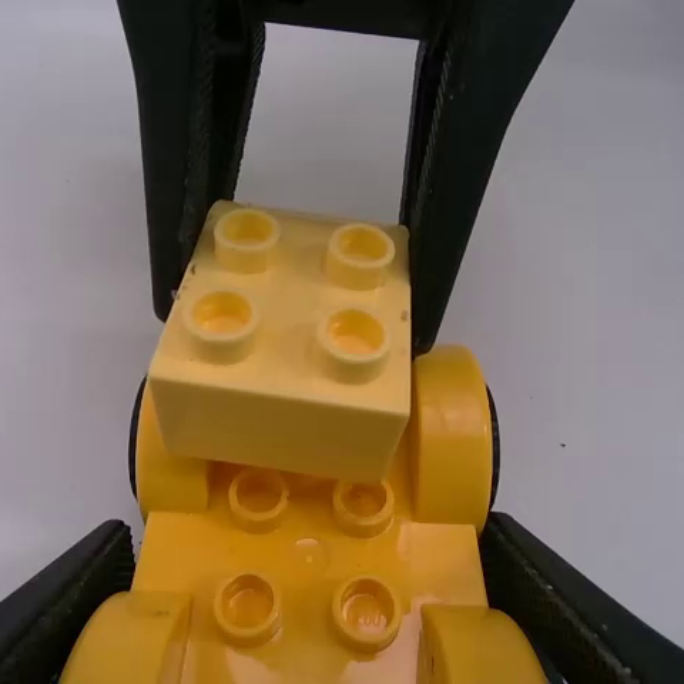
From this view, does the yellow block at (281, 364) appear narrower than 6 centimeters? Format: JSON
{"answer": true}
To put the yellow block at (281, 364) where the black wheel at (136, 416) is, should it go right or left in the photo? Format: JSON
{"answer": "left"}
